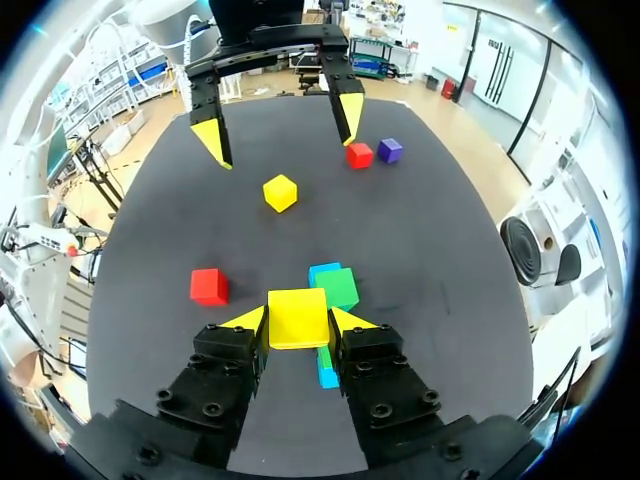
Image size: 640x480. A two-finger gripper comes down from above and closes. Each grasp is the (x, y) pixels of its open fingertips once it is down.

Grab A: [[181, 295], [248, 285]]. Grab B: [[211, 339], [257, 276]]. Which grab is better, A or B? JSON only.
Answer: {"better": "A", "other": "slips"}

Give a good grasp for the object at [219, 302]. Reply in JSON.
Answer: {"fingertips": [[200, 265], [228, 318]]}

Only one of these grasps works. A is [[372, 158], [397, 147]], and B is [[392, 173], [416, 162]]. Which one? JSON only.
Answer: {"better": "A", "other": "misses"}

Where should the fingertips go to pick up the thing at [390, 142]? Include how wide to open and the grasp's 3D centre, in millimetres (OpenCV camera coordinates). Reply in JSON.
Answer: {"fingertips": [[371, 146], [401, 165]], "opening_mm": 65, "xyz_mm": [140, -134, 331]}

